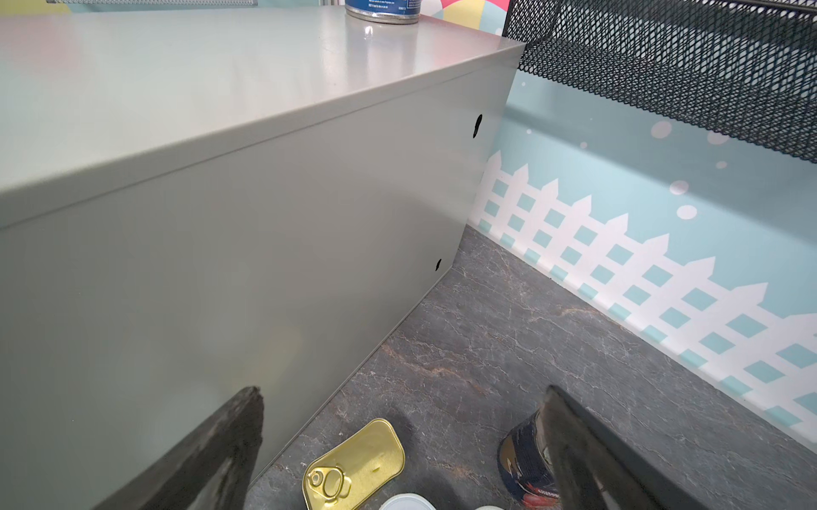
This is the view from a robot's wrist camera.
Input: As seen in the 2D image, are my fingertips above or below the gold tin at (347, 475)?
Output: Above.
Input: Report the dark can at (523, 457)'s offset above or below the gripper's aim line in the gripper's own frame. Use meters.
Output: 0.230 m down.
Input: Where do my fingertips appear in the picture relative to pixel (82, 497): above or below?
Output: Above.
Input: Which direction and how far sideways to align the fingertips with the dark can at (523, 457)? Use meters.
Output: 0.128 m to the right.
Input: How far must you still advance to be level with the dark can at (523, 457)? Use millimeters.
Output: Roughly 107 mm.
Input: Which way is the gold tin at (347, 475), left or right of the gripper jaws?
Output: Left.
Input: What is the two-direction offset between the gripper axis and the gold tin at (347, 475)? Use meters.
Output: 0.052 m to the left, 0.236 m down.
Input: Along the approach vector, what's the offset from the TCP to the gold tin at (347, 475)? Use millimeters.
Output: Roughly 97 mm.
